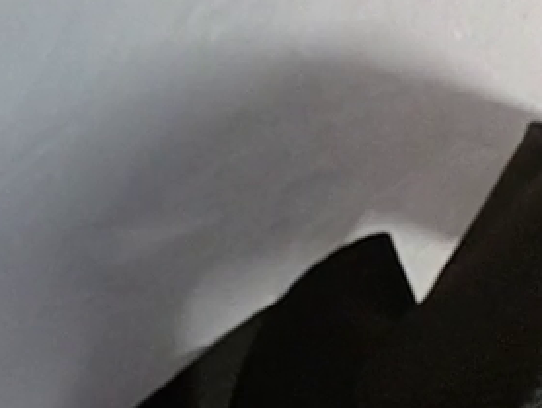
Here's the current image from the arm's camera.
The camera's distance to the surface at (416, 389) comes out to 81 mm.
Relative to the camera, the surface at (283, 387) sits at a depth of 91 mm.
From the viewpoint of this photo, the surface at (414, 362) is 83 mm away.
In camera coordinates, the surface at (422, 401) has a depth of 79 mm.
